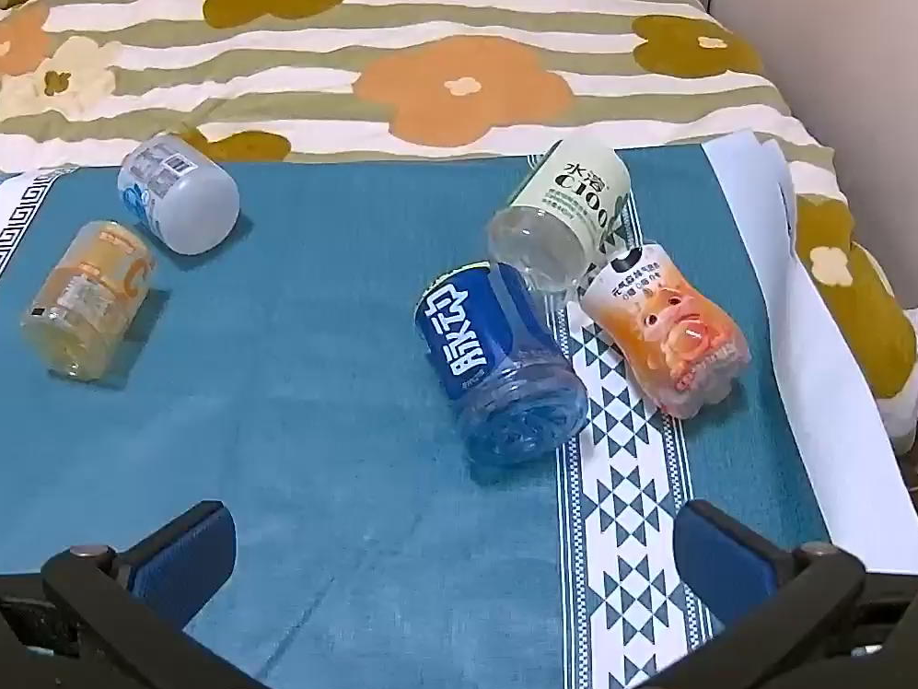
- Switching this landscape shot to portrait by rotating it 90 degrees to the left, is the orange cup at (672, 331) above or below the blue cup at (498, 370)?
= above
- Two claims: the orange cup at (672, 331) is to the left of the blue cup at (498, 370), or the orange cup at (672, 331) is to the right of the blue cup at (498, 370), from the camera's view. Which direction appears in the true claim: right or left?
= right
